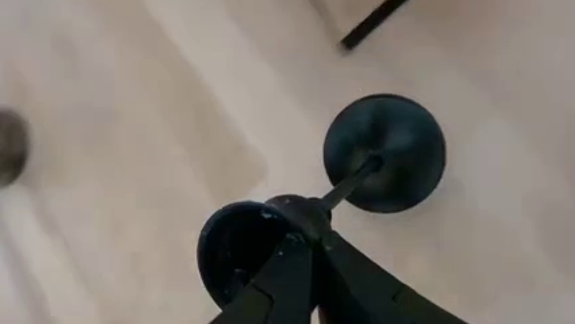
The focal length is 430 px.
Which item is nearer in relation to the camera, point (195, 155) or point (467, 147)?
point (467, 147)

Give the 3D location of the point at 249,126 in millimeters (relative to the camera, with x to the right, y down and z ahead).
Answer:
(-29, -27, 328)

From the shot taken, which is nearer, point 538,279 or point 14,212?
point 538,279

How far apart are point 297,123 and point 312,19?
0.257 ft

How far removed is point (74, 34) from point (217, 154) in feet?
0.635

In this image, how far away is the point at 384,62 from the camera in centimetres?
30.0

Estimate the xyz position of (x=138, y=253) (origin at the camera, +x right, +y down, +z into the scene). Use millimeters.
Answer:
(-123, 76, 347)

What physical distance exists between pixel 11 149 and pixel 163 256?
0.175m

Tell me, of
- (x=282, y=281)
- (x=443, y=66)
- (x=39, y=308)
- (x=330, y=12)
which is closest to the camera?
(x=282, y=281)

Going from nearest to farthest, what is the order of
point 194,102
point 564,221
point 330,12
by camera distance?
point 564,221
point 330,12
point 194,102

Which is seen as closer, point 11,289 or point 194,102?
point 194,102

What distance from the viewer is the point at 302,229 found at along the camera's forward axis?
0.332 ft

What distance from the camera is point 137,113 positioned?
36.2 cm

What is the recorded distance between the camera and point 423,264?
0.279 meters

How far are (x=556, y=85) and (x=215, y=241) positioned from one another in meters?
0.247

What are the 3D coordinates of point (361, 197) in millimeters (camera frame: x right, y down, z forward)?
(42, 20, 247)

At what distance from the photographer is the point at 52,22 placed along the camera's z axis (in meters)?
0.404

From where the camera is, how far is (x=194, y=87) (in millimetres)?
347

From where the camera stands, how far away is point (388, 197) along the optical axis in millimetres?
245

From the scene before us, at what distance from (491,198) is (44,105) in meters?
0.385

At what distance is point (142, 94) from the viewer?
0.362 meters

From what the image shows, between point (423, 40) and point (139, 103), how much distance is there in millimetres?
229

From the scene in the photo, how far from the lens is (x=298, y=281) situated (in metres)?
0.074
